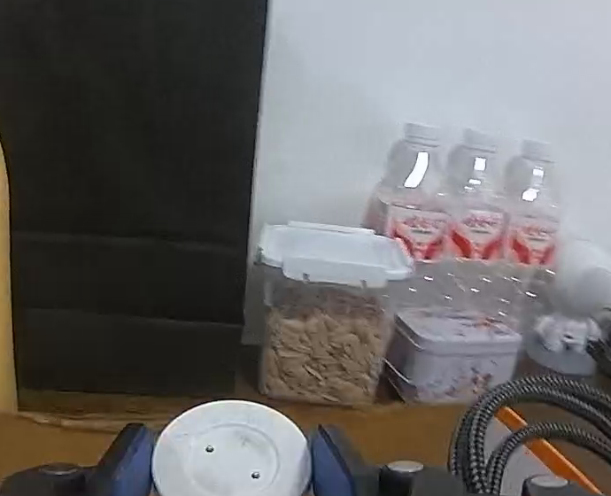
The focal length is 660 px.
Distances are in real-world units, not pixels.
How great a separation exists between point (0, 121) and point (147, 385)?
23.6cm

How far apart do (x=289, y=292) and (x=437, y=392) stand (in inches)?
6.22

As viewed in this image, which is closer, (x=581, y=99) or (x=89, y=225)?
(x=89, y=225)

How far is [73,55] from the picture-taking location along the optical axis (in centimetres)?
44.7

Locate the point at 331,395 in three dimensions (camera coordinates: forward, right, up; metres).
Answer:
(0.524, 0.022, -0.118)

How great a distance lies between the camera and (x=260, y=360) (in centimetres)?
52.4

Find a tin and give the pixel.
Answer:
(452, 364)

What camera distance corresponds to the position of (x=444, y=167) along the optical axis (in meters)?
0.63

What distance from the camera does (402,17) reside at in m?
0.59

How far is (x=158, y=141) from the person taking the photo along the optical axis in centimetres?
46.8

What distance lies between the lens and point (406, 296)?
0.60 meters

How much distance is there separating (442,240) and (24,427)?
1.332 feet

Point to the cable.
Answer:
[568, 448]

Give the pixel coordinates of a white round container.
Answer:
(231, 466)

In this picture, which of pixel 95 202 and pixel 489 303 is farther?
pixel 489 303

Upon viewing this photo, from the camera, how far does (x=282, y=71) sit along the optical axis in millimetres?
586

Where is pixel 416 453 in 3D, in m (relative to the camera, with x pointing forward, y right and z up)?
(0.404, 0.073, -0.130)

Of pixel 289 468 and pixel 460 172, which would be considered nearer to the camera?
pixel 289 468

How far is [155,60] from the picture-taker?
1.491ft
